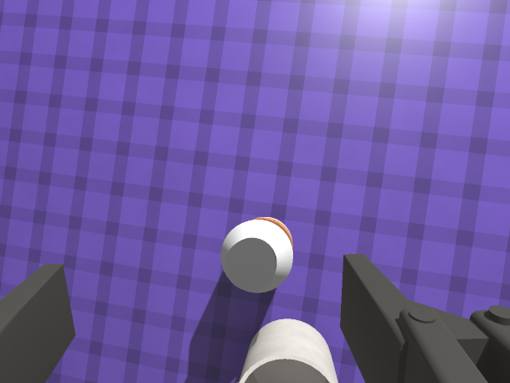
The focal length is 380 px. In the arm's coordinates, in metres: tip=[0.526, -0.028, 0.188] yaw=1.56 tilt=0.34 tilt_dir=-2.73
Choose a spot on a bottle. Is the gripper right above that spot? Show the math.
Bottle: at (257, 255)
Spot straight below the gripper: (248, 251)
Error right in the image ~ 0.005 m
Error up in the image ~ -0.003 m
Image right, in the arm's axes = (cos(yaw), sin(yaw)) = (cos(1.56), sin(1.56)) = (0.011, 1.000)
Image up, in the arm's axes = (-sin(yaw), cos(yaw)) = (-1.000, 0.011)
Move = error right * image right + error up * image up = 0.005 * (0.011, 1.000) + (-0.003) * (-1.000, 0.011) = (0.003, 0.005) m
Target = tip + move = (0.526, -0.028) + (0.003, 0.005) = (0.529, -0.023) m
Length of the move = sqrt(0.003**2 + 0.005**2) = 0.006 m
Lined up (within 0.02 m)? 0.006 < 0.02, so yes
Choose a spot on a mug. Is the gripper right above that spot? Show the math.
Mug: at (285, 372)
Spot straight below the gripper: (248, 251)
Error right in the image ~ 0.015 m
Error up in the image ~ -0.122 m
Image right, in the arm's axes = (cos(yaw), sin(yaw)) = (cos(1.56), sin(1.56)) = (0.011, 1.000)
Image up, in the arm's axes = (-sin(yaw), cos(yaw)) = (-1.000, 0.011)
Move = error right * image right + error up * image up = 0.015 * (0.011, 1.000) + (-0.122) * (-1.000, 0.011) = (0.122, 0.014) m
Target = tip + move = (0.526, -0.028) + (0.122, 0.014) = (0.648, -0.014) m
Length of the move = sqrt(0.122**2 + 0.014**2) = 0.123 m
Lined up (within 0.02 m)? 0.123 >= 0.02, so no
